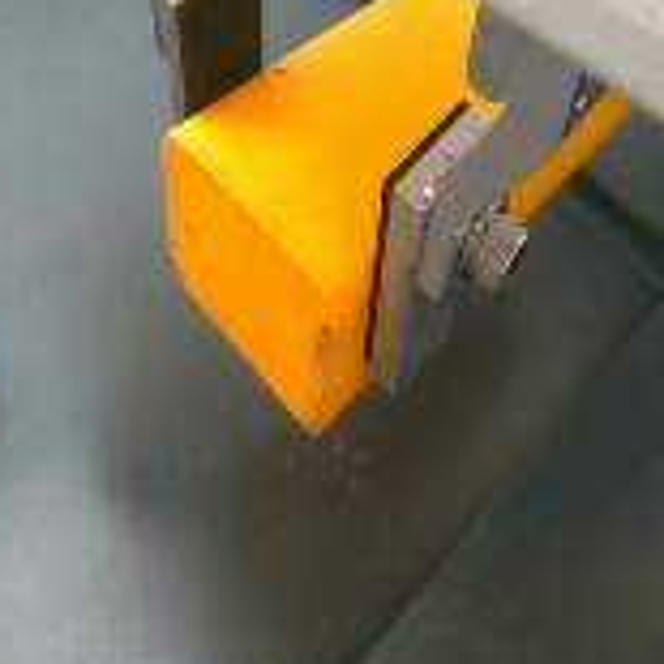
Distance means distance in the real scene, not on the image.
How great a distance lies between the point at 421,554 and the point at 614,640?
0.059 meters

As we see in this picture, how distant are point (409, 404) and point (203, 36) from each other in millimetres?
106

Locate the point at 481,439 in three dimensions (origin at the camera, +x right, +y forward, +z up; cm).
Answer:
(4.5, 20.6, -2.5)

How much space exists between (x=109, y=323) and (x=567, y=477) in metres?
0.139

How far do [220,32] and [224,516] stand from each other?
95mm

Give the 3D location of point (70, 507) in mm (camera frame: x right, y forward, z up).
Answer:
(-72, 177, -36)

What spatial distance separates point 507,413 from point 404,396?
32 millimetres

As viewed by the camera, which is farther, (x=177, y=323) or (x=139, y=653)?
(x=177, y=323)

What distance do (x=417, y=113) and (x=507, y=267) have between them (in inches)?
1.89

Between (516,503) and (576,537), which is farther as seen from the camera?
(516,503)

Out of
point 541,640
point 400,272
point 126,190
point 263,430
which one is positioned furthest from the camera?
point 126,190

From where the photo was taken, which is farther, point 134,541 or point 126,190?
point 126,190

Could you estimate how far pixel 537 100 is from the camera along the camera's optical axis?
9.9 centimetres

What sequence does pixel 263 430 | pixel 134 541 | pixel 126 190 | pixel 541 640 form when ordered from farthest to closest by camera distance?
pixel 126 190
pixel 263 430
pixel 134 541
pixel 541 640

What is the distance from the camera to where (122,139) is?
24.9cm

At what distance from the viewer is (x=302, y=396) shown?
0.138 metres

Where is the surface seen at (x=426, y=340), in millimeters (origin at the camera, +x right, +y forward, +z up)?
(18, 134, -1)

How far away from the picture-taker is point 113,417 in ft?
0.630

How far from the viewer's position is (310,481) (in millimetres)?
191

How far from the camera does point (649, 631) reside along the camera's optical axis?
13.3cm

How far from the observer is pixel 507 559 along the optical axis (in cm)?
16.7

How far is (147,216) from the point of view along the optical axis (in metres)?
0.232

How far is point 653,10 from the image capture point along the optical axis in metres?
0.067
